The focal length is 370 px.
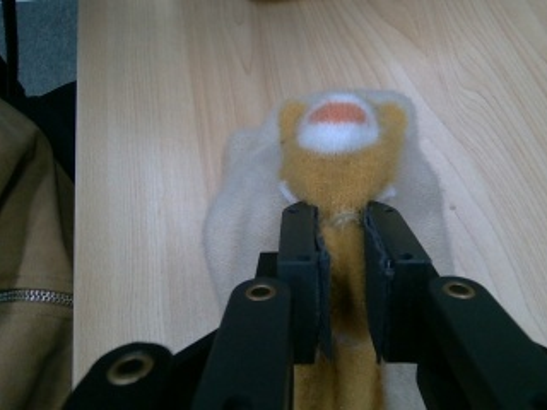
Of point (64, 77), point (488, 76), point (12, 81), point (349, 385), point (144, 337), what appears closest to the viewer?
point (349, 385)

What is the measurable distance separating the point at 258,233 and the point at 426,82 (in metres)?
0.187

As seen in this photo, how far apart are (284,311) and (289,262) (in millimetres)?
13

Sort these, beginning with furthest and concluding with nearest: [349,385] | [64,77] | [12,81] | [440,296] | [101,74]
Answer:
[64,77] > [12,81] > [101,74] > [349,385] > [440,296]

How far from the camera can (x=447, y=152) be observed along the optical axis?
239mm

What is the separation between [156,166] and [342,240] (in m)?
0.180

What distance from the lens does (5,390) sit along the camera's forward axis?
0.219m

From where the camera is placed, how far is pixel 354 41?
0.280 metres

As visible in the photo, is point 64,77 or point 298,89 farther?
point 64,77

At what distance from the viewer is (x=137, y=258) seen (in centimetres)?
23.0

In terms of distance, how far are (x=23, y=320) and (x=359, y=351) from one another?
21.9cm

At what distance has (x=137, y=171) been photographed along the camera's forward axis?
0.254 metres

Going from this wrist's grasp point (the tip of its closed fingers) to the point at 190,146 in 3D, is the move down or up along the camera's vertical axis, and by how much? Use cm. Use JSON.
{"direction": "up", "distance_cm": 4.6}

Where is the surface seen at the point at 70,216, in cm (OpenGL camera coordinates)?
(-15.2, -0.8, -29.4)

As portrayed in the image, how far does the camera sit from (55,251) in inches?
9.94

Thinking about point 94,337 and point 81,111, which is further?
point 81,111

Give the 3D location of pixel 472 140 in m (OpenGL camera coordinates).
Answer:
(0.135, 0.044, -0.241)

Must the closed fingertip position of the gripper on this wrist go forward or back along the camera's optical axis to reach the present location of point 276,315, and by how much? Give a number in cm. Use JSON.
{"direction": "back", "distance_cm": 4.8}

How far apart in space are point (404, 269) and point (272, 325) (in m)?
0.029

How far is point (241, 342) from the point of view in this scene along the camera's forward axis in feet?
0.188

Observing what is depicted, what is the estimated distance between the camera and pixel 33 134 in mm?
317

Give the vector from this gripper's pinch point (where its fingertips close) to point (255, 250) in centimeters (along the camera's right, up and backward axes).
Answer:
(-2.6, -1.2, -4.2)

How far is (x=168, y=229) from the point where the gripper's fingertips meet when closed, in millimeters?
149

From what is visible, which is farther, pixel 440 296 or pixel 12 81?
pixel 12 81

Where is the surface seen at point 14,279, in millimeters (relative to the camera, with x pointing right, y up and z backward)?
(-159, -46, -243)

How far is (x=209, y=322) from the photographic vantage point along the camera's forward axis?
0.695 ft

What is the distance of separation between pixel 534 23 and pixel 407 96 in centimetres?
13.0
